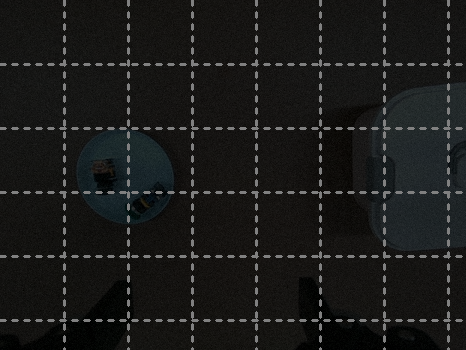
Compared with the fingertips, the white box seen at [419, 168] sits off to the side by 26.7cm right.
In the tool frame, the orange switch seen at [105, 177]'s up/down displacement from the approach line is 3.2cm up.
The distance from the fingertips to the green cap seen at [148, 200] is 39.0cm.
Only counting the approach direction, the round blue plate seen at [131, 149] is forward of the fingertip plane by 38.1cm.
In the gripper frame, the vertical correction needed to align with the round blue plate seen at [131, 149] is 8.3cm up.
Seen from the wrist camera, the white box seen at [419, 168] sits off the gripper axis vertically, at 5.6cm up.
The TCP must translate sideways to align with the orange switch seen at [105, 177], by 23.1cm left.
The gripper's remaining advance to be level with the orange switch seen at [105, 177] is 35.9cm.
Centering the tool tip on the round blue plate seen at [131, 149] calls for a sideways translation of 18.8cm left.
